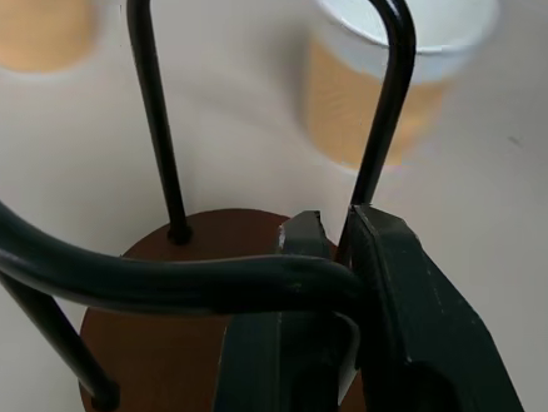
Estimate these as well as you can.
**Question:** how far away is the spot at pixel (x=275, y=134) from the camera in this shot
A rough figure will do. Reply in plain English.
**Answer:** The camera sees the spot at pixel (x=275, y=134) at a depth of 259 millimeters.

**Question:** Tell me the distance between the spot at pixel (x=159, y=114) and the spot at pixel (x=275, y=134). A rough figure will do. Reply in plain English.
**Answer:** The segment joining the spot at pixel (x=159, y=114) and the spot at pixel (x=275, y=134) has a length of 124 millimeters.

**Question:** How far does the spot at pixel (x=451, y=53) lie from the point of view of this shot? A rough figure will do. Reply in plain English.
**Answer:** The z-distance from the camera to the spot at pixel (x=451, y=53) is 181 millimeters.

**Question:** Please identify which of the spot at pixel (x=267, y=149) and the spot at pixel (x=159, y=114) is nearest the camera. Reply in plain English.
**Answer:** When the spot at pixel (x=267, y=149) and the spot at pixel (x=159, y=114) are compared by distance to the camera, the closer is the spot at pixel (x=159, y=114).

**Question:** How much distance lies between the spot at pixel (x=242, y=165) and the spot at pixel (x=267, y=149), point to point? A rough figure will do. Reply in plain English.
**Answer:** The actual distance between the spot at pixel (x=242, y=165) and the spot at pixel (x=267, y=149) is close to 17 millimeters.

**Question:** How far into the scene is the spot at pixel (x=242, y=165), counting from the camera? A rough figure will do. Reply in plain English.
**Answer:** The spot at pixel (x=242, y=165) has a depth from the camera of 246 millimeters.

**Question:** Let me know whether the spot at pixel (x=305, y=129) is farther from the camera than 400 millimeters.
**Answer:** no

